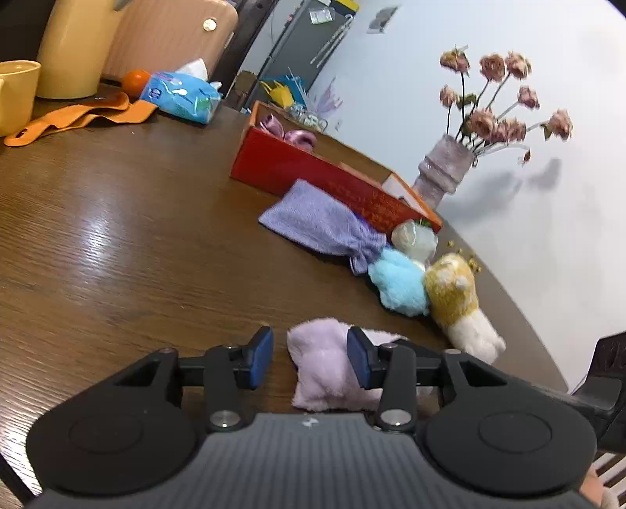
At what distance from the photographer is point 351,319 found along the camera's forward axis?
0.250m

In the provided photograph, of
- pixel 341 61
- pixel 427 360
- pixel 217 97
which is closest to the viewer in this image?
pixel 427 360

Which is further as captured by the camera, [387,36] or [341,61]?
[341,61]

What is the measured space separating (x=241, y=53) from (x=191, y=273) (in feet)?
15.751

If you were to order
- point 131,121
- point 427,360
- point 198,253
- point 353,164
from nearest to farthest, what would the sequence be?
point 427,360 → point 198,253 → point 131,121 → point 353,164

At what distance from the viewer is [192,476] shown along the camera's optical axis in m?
0.039

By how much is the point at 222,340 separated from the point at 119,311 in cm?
6.6

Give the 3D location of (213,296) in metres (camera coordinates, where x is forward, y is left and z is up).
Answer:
(0.191, 0.067, -0.024)

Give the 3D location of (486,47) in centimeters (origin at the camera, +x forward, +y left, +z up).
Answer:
(86.9, -78.5, 95.7)

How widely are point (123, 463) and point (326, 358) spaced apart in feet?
0.398

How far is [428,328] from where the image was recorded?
307 mm

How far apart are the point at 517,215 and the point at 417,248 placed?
1.990 feet

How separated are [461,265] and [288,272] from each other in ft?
0.559

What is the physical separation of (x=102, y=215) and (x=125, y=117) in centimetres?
23.9

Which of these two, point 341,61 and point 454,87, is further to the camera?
point 341,61

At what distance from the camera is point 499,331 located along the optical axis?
1.421 ft

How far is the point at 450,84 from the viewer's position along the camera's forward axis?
106.9cm

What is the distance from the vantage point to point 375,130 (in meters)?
1.548

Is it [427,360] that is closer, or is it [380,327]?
[427,360]

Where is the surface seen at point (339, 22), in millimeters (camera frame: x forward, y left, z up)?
(2295, -290, 2487)

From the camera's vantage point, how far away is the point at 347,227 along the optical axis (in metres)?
0.314

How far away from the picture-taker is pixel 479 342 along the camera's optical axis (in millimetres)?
261

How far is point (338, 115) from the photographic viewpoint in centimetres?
200.1
